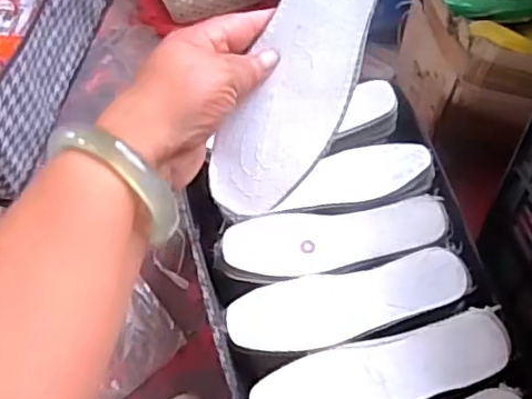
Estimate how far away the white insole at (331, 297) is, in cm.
63.6
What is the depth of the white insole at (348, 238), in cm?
67.5
